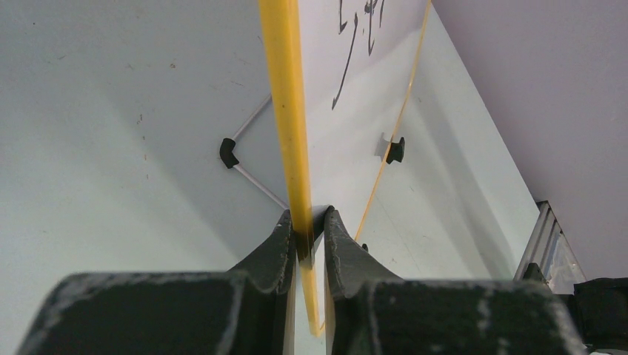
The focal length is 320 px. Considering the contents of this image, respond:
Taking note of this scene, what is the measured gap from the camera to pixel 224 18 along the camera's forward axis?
0.314 meters

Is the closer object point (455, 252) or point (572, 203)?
point (455, 252)

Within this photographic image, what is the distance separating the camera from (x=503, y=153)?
643 mm

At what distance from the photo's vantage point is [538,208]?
2.277 feet

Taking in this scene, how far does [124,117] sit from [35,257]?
10.5 centimetres

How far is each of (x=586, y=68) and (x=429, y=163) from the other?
1.263 ft

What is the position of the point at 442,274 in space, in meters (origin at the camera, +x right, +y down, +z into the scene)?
(0.162, 0.124, 0.408)

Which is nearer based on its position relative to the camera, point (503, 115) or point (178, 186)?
point (178, 186)

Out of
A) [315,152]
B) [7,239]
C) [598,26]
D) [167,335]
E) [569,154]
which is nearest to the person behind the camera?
[167,335]

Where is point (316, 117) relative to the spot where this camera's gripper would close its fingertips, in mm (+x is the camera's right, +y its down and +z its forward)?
(2, -38, -50)

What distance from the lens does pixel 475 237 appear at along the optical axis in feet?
1.584

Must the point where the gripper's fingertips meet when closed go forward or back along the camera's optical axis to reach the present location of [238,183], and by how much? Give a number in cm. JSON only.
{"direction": "forward", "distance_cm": 12.2}

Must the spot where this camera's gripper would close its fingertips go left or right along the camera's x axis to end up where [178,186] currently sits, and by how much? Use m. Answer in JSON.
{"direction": "left", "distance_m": 0.103}

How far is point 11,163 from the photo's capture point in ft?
0.614

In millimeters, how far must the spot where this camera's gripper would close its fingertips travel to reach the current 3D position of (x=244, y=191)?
138

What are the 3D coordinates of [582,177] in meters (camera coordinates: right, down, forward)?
(0.544, -0.002, 0.645)

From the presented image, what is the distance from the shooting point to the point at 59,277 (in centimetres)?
18.5

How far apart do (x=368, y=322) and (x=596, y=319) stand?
54.4 centimetres

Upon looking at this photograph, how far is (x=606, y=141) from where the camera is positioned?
1.959 feet

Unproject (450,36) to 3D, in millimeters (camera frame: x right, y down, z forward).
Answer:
(291, -306, 685)

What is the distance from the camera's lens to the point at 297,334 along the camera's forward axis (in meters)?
0.065

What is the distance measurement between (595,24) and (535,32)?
0.274 feet

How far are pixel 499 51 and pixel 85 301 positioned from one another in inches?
30.52

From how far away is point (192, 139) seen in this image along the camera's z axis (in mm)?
258

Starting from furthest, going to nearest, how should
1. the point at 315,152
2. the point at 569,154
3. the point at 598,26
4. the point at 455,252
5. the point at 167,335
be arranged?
the point at 569,154 > the point at 598,26 > the point at 455,252 > the point at 315,152 > the point at 167,335

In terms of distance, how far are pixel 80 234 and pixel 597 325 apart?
22.37 inches

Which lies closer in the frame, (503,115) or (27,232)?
(27,232)
